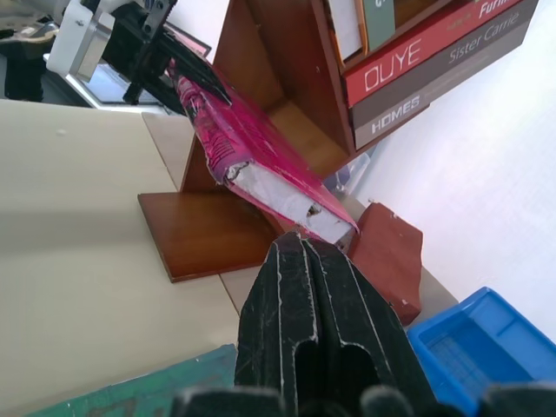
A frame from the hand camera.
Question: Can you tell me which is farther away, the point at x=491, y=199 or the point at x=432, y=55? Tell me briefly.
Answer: The farther one is the point at x=491, y=199.

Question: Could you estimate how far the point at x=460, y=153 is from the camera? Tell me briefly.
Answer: I'd say 79.5 centimetres.

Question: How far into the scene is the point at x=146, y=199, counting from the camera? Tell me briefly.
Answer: Approximately 50.3 centimetres.

